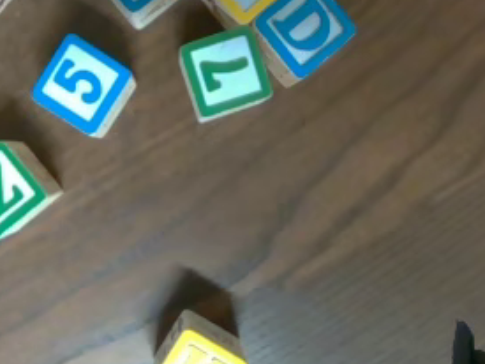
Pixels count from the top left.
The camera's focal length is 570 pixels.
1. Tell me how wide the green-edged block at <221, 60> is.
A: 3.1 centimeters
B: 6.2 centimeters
A
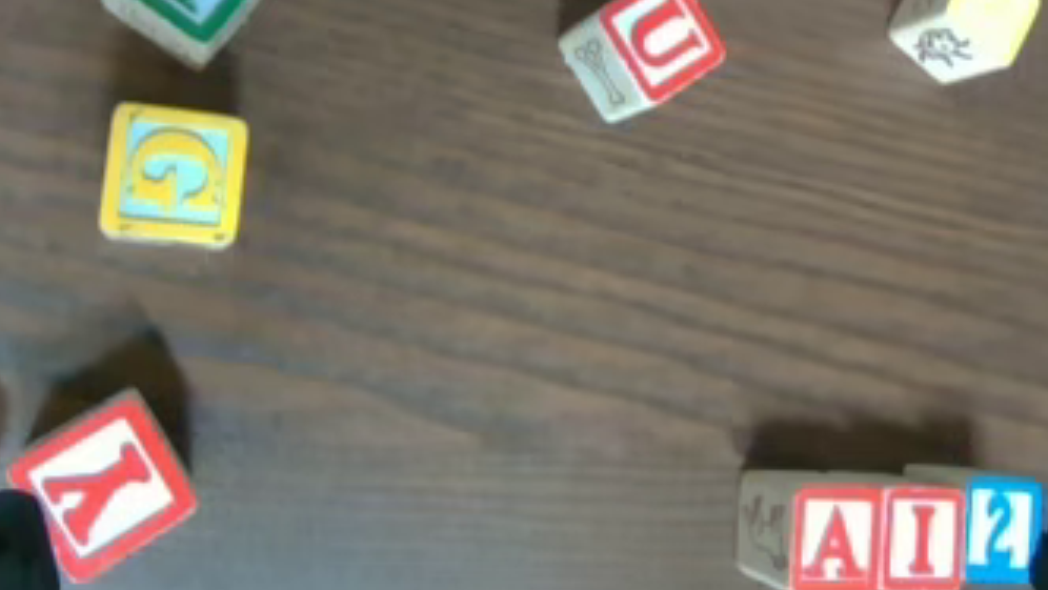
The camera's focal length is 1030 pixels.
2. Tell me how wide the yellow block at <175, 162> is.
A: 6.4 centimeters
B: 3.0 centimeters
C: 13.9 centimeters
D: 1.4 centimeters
B
